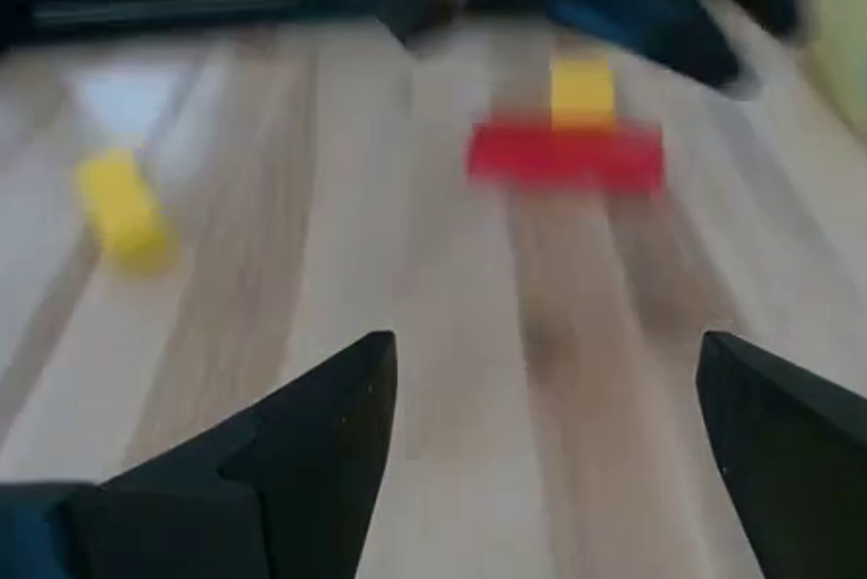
Which way does the yellow bar located at 123,207 have to go in the picture to reach the yellow block located at 581,90? Up or down? Answer: Up.
As pictured, are the gripper fingers to the left or the right of the yellow bar located at 123,207? Answer: Right.
Direction check: does moving the red bar located at 567,154 to the yellow bar located at 123,207 mean going left or right in the image? Answer: Left.
